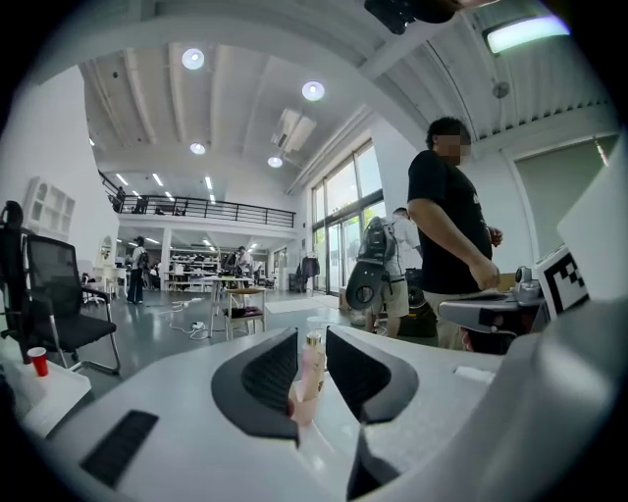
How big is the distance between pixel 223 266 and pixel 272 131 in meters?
4.94

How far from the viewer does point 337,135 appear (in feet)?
11.36

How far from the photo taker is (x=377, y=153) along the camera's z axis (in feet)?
9.17

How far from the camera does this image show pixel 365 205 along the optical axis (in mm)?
3405

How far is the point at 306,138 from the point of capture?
4.34 metres

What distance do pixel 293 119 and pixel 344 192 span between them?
2606mm

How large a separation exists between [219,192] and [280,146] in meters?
3.52

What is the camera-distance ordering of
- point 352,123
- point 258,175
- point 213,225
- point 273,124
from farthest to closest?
point 258,175
point 213,225
point 273,124
point 352,123

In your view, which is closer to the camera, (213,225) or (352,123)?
(352,123)

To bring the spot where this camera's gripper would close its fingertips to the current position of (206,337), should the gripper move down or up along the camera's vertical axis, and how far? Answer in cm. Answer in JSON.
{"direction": "down", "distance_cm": 98.9}

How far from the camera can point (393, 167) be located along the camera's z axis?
2.48m

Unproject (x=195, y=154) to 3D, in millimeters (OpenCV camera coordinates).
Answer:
(-4698, -3934, 4385)

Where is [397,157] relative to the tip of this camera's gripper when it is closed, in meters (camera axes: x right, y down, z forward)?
(1.648, -1.912, 2.273)

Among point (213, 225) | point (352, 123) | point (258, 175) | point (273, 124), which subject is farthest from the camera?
point (258, 175)

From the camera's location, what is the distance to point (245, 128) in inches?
159.54

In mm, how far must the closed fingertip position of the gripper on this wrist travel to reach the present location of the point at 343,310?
3118

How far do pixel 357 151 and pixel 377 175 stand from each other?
117.0 centimetres

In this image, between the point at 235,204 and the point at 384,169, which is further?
the point at 235,204

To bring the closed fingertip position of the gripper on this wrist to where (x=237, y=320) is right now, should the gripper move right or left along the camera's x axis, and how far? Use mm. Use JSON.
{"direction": "left", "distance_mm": 722}

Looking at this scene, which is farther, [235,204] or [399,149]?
[235,204]

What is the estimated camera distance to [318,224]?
523.3 cm

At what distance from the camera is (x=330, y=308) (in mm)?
3152

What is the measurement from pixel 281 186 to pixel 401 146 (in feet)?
16.62

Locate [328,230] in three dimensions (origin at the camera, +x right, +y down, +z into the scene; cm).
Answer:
(49.9, -70.4, 483.9)

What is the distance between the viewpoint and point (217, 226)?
4801 millimetres

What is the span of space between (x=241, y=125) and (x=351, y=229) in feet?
16.83

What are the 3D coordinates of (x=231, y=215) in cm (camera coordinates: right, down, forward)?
(-309.9, -140.5, 512.6)
